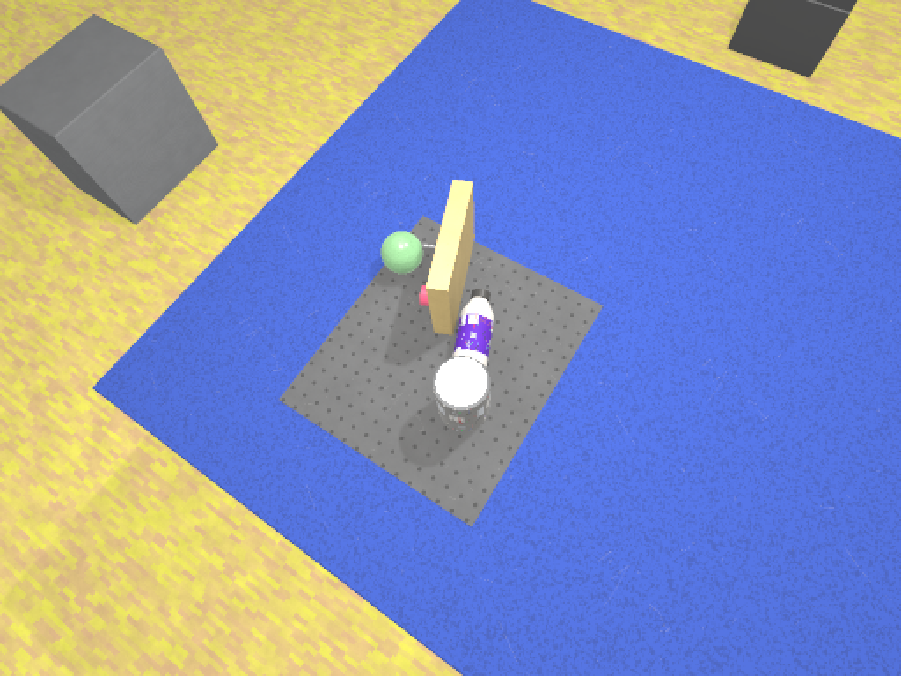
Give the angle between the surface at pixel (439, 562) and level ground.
0°
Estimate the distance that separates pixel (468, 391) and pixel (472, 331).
13 cm
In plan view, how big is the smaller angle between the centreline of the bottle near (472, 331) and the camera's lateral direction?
80°
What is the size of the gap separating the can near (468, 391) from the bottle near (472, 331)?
2 cm
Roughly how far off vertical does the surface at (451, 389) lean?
89°
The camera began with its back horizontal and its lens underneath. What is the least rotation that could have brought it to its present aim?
25°
